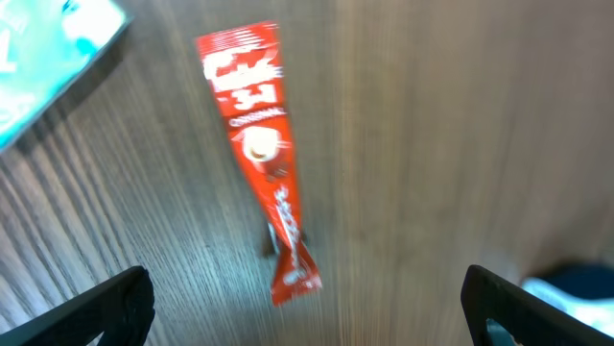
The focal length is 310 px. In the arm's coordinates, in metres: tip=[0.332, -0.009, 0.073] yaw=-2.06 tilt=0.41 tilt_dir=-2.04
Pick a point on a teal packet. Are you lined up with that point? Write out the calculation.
Teal packet: pixel (48, 58)
Going straight down, the gripper lands at: (242, 172)
Gap right in the image ≈ -0.062 m
Gap up in the image ≈ 0.061 m
Image right, in the arm's axes = (cos(yaw), sin(yaw)) = (cos(-2.06), sin(-2.06)) = (-0.470, -0.883)
Image up, in the arm's axes = (-sin(yaw), cos(yaw)) = (0.883, -0.470)
Move = gap right × image right + gap up × image up = -0.062 × (-0.470, -0.883) + 0.061 × (0.883, -0.470) = (0.083, 0.026) m
Goal = tip + move = (0.332, -0.009) + (0.083, 0.026) = (0.415, 0.017) m
Distance to move = √(0.083² + 0.026²) = 0.087 m
Lined up (within 0.02 m)? 0.087 ≥ 0.02, so no
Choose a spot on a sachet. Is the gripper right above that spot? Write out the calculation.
Sachet: pixel (264, 144)
Going straight down, the gripper lands at: (242, 172)
Gap right in the image ≈ 0.013 m
Gap up in the image ≈ 0.015 m
Image right, in the arm's axes = (cos(yaw), sin(yaw)) = (cos(-2.06), sin(-2.06)) = (-0.470, -0.883)
Image up, in the arm's axes = (-sin(yaw), cos(yaw)) = (0.883, -0.470)
Move = gap right × image right + gap up × image up = 0.013 × (-0.470, -0.883) + 0.015 × (0.883, -0.470) = (0.007, -0.019) m
Goal = tip + move = (0.332, -0.009) + (0.007, -0.019) = (0.339, -0.028) m
Distance to move = √(0.007² + (-0.019)²) = 0.02025 m
Lined up (within 0.02 m)? 0.02025 ≥ 0.02, so no
